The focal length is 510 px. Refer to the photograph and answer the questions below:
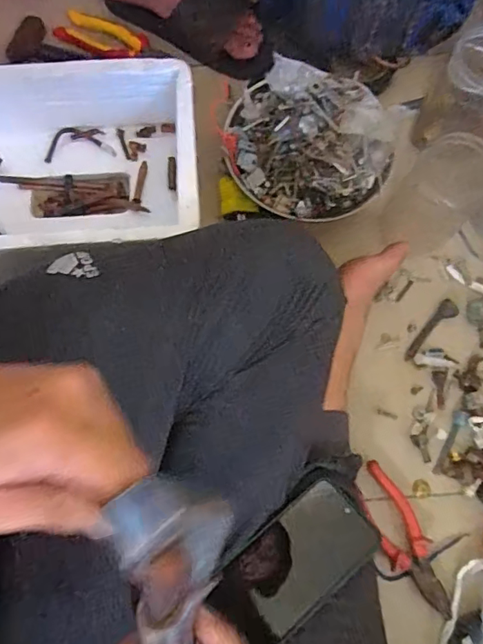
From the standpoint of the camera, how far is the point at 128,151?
65.9 cm

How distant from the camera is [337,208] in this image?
0.619 m

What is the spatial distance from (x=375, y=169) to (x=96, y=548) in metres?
0.493

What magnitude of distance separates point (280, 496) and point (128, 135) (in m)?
0.489

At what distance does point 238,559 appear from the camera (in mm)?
471

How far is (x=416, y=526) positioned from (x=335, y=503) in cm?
12.8

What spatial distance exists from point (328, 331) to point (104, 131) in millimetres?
419

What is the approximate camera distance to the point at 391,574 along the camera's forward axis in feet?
1.848

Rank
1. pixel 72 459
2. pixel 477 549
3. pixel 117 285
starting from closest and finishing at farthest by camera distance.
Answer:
pixel 72 459, pixel 117 285, pixel 477 549

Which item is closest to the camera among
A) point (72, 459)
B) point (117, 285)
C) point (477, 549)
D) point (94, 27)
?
point (72, 459)

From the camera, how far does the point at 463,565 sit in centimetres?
56.2

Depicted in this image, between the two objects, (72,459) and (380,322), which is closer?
(72,459)

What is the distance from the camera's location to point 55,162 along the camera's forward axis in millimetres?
656

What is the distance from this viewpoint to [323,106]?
1.806 ft

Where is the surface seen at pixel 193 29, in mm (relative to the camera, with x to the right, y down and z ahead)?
(-70, -429, 715)

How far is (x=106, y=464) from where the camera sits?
223mm

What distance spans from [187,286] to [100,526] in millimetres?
233

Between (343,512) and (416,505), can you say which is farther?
(416,505)

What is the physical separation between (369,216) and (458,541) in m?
0.391

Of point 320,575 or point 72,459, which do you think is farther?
point 320,575

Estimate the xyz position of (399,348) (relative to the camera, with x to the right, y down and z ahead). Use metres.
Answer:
(0.189, 0.030, 0.624)

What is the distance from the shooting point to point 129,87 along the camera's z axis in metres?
0.597

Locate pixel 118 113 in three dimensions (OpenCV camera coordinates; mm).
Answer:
(-158, -268, 635)
